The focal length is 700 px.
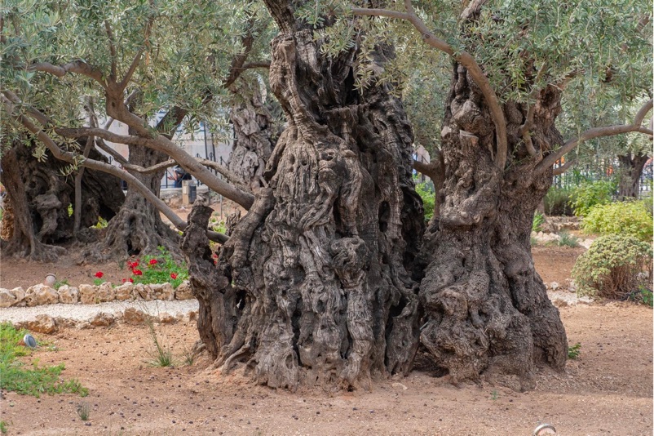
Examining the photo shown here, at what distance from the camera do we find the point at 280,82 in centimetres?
614

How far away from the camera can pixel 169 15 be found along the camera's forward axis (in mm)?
5816

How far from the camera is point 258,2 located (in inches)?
313

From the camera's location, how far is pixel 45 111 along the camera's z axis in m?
7.53

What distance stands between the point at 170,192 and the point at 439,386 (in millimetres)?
20862

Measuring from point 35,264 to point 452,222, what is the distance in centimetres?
832

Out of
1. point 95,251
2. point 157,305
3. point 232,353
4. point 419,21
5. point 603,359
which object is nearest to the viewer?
point 419,21

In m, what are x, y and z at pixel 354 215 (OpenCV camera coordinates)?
(0.24, -0.02, 6.16)

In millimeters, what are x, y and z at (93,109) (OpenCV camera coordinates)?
(-3380, -1575, 10188)

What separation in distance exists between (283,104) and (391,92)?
1.14 meters

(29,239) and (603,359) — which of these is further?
(29,239)

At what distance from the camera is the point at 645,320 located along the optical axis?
9430mm

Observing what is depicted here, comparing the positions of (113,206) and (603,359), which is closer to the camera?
(603,359)

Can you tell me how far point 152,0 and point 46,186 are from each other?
838 cm

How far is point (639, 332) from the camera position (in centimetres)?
868

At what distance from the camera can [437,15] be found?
6613 millimetres

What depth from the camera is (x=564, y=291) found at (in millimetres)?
11172

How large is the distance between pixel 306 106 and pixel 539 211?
14283 millimetres

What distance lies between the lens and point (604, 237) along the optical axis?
1068 cm

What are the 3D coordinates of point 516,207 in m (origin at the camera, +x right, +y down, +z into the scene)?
(1.79, -0.10, 6.64)

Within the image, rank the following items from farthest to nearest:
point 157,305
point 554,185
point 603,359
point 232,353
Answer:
point 554,185, point 157,305, point 603,359, point 232,353

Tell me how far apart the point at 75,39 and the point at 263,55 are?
4004mm
